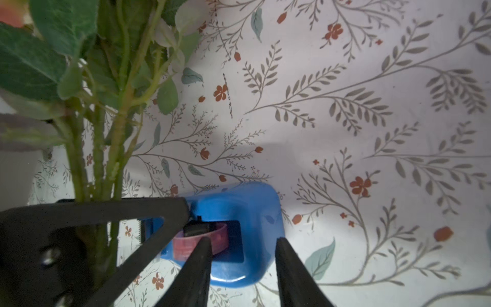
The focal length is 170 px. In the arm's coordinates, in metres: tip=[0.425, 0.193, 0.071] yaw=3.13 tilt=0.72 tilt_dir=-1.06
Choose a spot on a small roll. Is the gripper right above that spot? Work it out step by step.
Small roll: at (219, 241)
Going straight down, the gripper lands at: (248, 244)
Error right in the picture ~ -0.021 m
Error up in the picture ~ -0.002 m
Picture right, in the arm's axes = (cos(yaw), sin(yaw)) = (cos(3.13), sin(3.13)) = (-1.000, 0.012)
Picture up, in the arm's axes = (-sin(yaw), cos(yaw)) = (-0.012, -1.000)
Move = error right * picture right + error up * picture up = -0.021 * (-1.000, 0.012) + (-0.002) * (-0.012, -1.000) = (0.021, 0.002) m
Goal = tip + move = (0.425, 0.193) + (0.021, 0.002) = (0.446, 0.195) m
Length of the move = sqrt(0.021**2 + 0.002**2) = 0.021 m
Lined up (within 0.02 m)? 0.021 >= 0.02, so no
